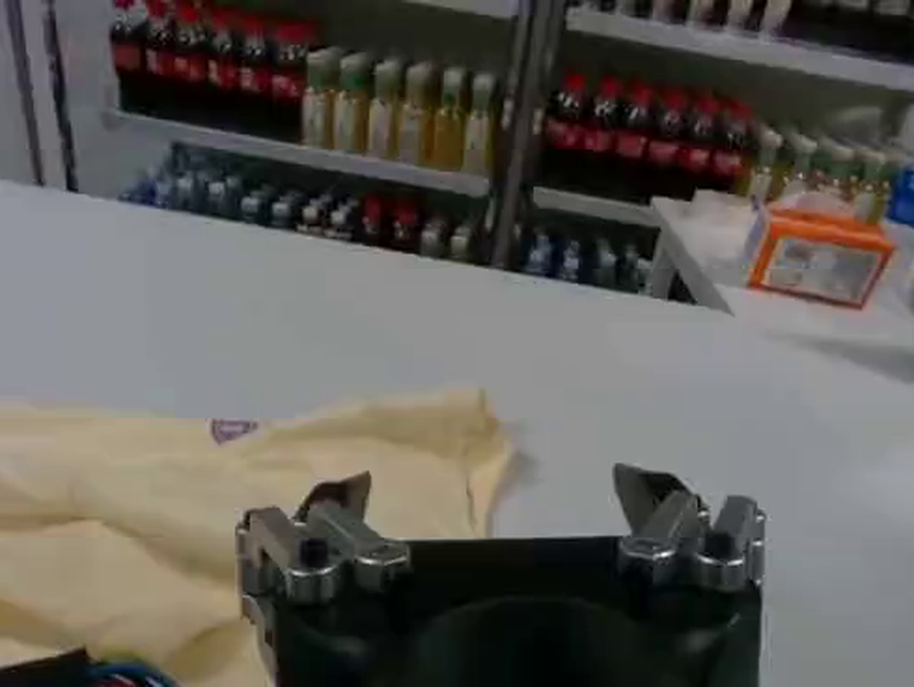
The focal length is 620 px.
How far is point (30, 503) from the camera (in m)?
0.294
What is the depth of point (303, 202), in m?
1.521
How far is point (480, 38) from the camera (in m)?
1.532
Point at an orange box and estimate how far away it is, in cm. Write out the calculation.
Pixel: (816, 256)
Edges: (749, 243), (883, 269)
Span in pixels = sqrt((883 - 749)^2 + (269 - 243)^2) = 136 px
Real span: about 15.6 cm
Distance from the camera = focal length * real span / span in pixels = 620 * 15.6 / 136 = 71.1 cm
